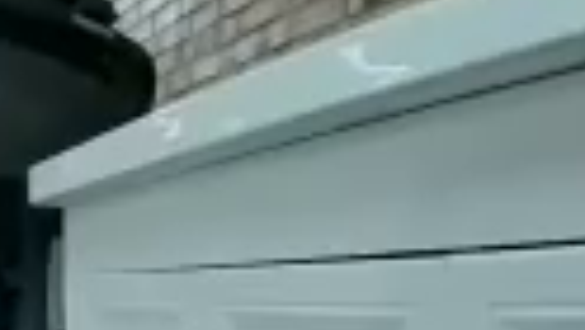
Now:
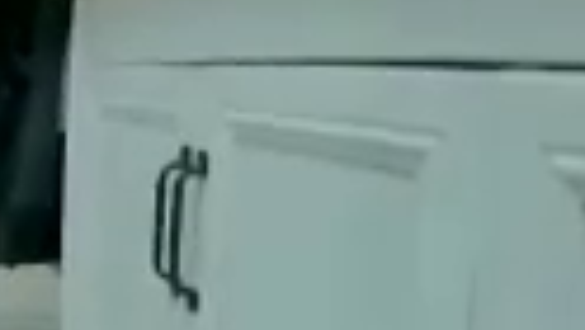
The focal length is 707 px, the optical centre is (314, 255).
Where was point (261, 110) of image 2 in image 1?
[249, 302]
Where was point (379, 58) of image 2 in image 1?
[353, 254]
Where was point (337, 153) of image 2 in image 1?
[328, 329]
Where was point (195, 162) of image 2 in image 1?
out of view
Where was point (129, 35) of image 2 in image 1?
[117, 248]
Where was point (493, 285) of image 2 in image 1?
out of view
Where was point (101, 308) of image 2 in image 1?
out of view
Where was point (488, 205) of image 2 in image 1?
out of view
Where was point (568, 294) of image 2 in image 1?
out of view
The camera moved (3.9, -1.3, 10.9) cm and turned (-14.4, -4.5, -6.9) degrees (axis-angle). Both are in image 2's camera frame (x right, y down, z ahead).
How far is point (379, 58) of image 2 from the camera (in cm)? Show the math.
Match in image 1: (353, 254)
Lens distortion: small
With the camera's turn undone = (353, 254) rotated by (14.4, 4.5, 6.9) degrees = (422, 80)
Shift in x = 422 - 379 = 43 px
Pixels from centre = 422 - 314 = 108 px
Depth = (focal length · move right - pixels from centre · move ahead) / shift = (707 · 3.9 - 108 · 10.9) / 43 = (2757.3 - 1177.2) / 43 = 1580.1 / 43 = 36.7 cm
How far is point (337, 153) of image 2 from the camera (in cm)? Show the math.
Match in image 1: (328, 329)
Lens distortion: small
With the camera's turn undone = (328, 329) rotated by (14.4, 4.5, 6.9) degrees = (386, 155)
Shift in x = 386 - 337 = 49 px
Pixels from centre = 386 - 314 = 72 px
Depth = (focal length · move right - pixels from centre · move ahead) / shift = (707 · 3.9 - 72 · 10.9) / 49 = (2757.3 - 784.8) / 49 = 1972.5 / 49 = 40.3 cm
